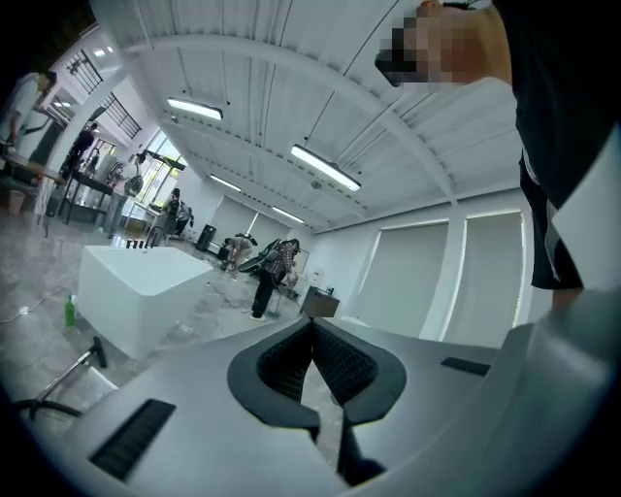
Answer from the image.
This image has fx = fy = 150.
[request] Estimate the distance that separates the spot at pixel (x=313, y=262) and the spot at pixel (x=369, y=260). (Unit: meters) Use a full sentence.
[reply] The estimated distance from the spot at pixel (x=369, y=260) to the spot at pixel (x=313, y=262) is 2.13 m.
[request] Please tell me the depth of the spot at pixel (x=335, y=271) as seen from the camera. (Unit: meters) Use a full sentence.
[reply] The range from the camera to the spot at pixel (x=335, y=271) is 3.81 m.
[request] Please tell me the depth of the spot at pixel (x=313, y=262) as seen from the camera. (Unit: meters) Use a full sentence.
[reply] Seen from the camera, the spot at pixel (x=313, y=262) lies at a depth of 4.79 m.
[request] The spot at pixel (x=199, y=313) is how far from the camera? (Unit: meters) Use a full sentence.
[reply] Along the camera's viewing axis, the spot at pixel (x=199, y=313) is 1.54 m out.
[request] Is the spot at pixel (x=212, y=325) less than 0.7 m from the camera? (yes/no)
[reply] no
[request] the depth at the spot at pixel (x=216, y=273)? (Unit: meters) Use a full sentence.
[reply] The spot at pixel (x=216, y=273) appears at a camera distance of 3.44 m.
